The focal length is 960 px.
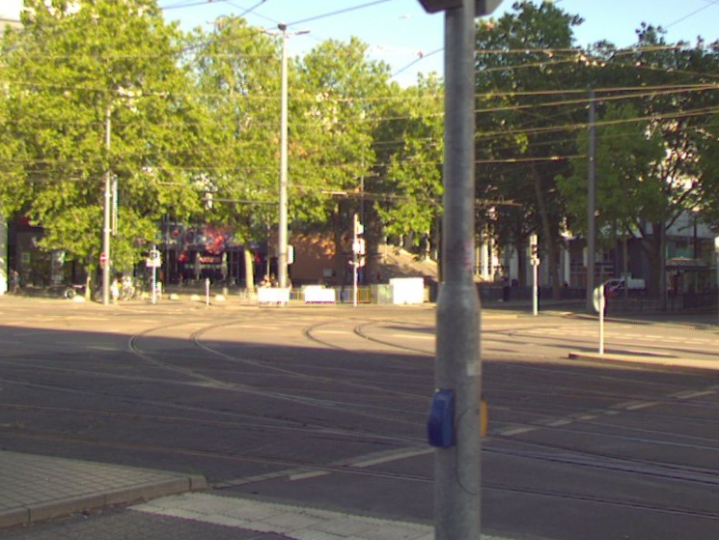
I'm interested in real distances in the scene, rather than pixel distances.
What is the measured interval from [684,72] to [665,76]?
4.19 ft

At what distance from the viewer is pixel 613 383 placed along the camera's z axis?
13.7 meters

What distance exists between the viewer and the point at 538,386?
13085mm

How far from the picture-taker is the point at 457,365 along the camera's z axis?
16556 mm

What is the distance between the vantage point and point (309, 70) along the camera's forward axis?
7460 centimetres

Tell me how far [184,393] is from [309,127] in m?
58.1

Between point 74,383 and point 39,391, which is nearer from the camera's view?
point 39,391

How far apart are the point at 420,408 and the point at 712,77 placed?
5607 cm

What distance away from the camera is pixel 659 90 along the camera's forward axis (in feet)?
205

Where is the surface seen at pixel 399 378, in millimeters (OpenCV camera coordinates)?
(568, 1540, 14200)

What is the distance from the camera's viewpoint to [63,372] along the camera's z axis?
48.6ft

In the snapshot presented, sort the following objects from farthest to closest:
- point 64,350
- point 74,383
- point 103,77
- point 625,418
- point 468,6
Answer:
point 103,77
point 64,350
point 74,383
point 625,418
point 468,6

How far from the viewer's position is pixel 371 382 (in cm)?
1366

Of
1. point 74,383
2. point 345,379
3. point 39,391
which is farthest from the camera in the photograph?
point 345,379

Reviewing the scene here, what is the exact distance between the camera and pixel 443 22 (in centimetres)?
331

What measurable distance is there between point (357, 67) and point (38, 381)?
66465 millimetres

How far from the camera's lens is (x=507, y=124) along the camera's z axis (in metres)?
59.5

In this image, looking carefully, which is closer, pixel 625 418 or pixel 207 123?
pixel 625 418

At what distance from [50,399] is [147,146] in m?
48.5

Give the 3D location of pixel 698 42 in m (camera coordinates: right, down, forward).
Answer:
(22.02, -14.35, 62.95)

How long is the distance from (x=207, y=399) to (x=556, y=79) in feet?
179

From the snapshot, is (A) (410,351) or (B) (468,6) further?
(A) (410,351)

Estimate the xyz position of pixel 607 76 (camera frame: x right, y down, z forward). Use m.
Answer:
(16.40, -12.44, 63.99)
